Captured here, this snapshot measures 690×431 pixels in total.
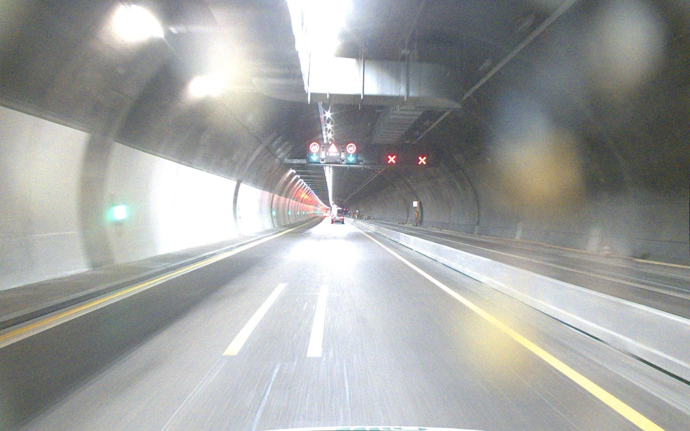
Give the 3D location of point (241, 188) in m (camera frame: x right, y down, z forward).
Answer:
(-6.61, -1.36, 35.14)

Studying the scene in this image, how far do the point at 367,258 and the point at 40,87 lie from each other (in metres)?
11.7

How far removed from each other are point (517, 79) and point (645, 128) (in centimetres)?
603

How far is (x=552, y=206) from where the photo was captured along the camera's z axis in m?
29.3

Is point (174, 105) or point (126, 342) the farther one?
point (174, 105)

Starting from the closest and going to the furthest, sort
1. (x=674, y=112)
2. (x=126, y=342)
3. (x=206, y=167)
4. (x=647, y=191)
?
(x=126, y=342) → (x=674, y=112) → (x=647, y=191) → (x=206, y=167)

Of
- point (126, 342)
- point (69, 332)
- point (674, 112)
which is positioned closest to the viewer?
point (126, 342)

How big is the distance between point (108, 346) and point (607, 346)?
5803mm

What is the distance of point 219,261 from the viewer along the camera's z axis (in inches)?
711

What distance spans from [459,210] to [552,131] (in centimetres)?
2608

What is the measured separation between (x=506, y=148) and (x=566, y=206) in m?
5.79

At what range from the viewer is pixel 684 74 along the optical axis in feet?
51.1

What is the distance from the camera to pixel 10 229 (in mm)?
10340

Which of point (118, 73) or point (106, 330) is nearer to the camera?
point (106, 330)

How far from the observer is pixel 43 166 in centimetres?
1152

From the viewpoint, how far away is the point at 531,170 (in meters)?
30.9

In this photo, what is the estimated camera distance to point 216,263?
17.1m

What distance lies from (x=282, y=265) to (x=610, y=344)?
37.1ft

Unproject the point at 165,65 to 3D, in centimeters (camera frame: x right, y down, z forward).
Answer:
(-472, -356, 1476)

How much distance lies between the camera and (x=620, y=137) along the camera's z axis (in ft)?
67.7

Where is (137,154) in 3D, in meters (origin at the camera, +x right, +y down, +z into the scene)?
(-6.04, -1.56, 16.45)

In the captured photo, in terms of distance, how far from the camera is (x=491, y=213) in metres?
40.8

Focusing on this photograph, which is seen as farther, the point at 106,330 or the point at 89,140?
the point at 89,140
